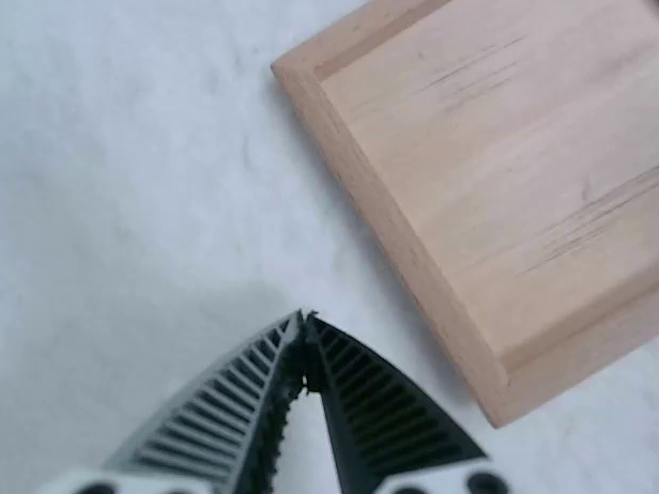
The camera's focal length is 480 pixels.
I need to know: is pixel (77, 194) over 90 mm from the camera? yes
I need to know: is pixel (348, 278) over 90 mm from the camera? yes
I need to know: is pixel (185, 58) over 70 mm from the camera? yes
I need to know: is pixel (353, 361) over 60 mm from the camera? yes
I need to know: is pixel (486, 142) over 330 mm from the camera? no
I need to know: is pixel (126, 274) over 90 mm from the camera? yes
